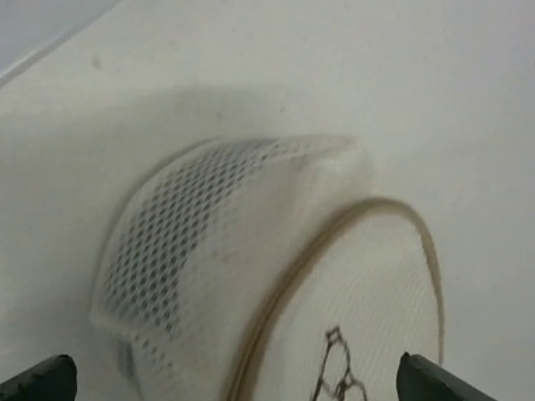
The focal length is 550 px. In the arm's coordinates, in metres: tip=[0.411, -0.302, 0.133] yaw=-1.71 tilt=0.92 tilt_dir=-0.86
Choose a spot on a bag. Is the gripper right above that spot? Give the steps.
Bag: pixel (279, 338)
Going straight down, the gripper lands at: (69, 284)
Offset right in the picture ≈ 0.026 m
Offset up in the picture ≈ -0.002 m
Picture right, in the arm's axes = (cos(yaw), sin(yaw)) = (cos(-1.71), sin(-1.71)) = (-0.139, -0.990)
Picture up, in the arm's axes = (-sin(yaw), cos(yaw)) = (0.990, -0.139)
Move = offset right × picture right + offset up × picture up = 0.026 × (-0.139, -0.990) + (-0.002) × (0.990, -0.139) = (-0.006, -0.025) m
New position = tip + move = (0.411, -0.302) + (-0.006, -0.025) = (0.405, -0.327) m
Distance to move = √((-0.006)² + (-0.025)²) = 0.026 m
Lined up (within 0.02 m)? 0.026 ≥ 0.02, so no
